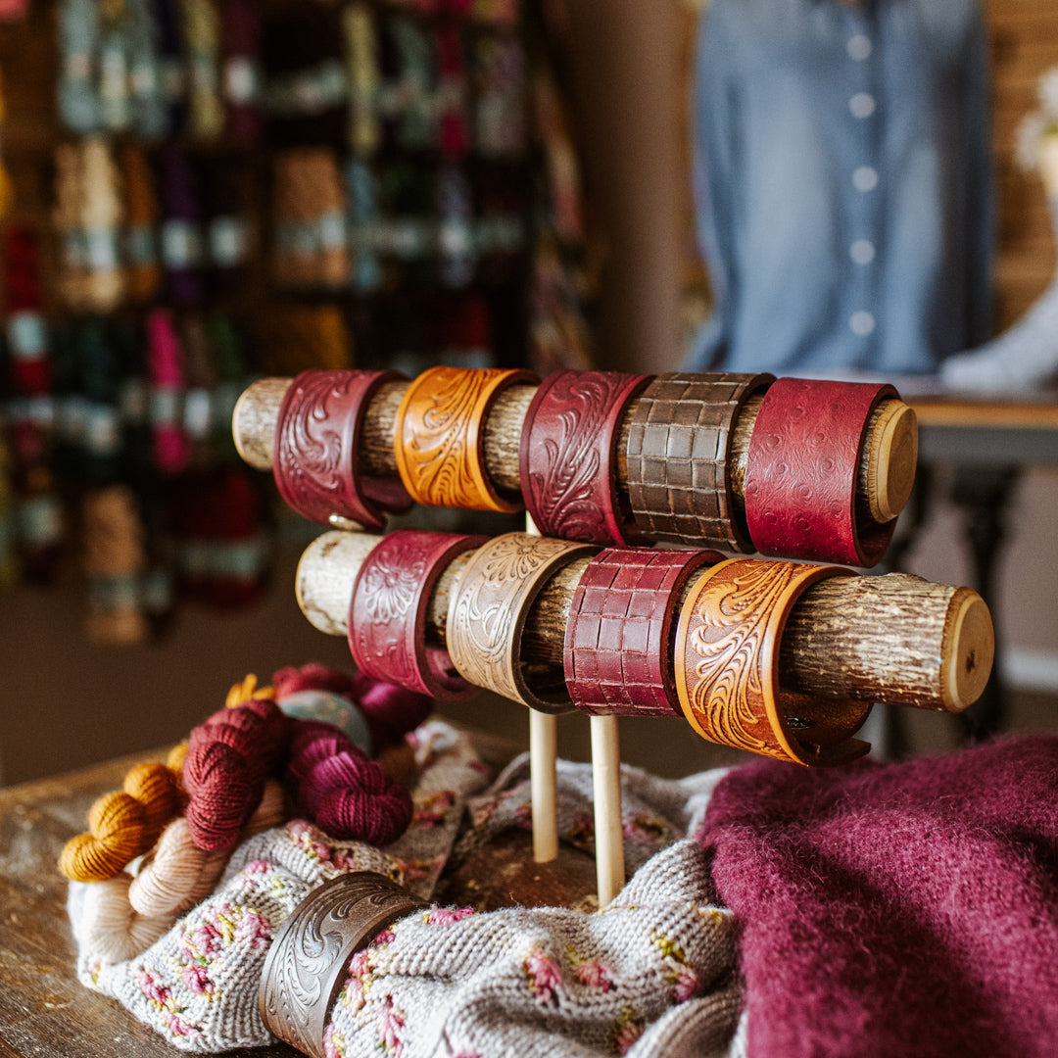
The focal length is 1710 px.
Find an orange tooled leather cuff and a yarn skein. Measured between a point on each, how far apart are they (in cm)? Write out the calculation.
Orange tooled leather cuff: pixel (750, 666), depth ~ 58.7 cm
Yarn skein: pixel (230, 769), depth ~ 69.2 cm
Offset across the image ~ 20.3 cm
Depth offset = 69.2 - 58.7 = 10.5 cm
Total distance = sqrt(offset across the image**2 + depth offset**2) = sqrt(20.3**2 + 10.5**2) = 22.9 cm
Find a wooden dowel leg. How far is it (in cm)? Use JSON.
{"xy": [542, 771], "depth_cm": 75.7}
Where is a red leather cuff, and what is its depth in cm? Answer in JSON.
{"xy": [812, 472], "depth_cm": 61.7}
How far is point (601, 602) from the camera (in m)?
0.633
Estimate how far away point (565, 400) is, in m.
0.680
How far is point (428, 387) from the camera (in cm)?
71.4
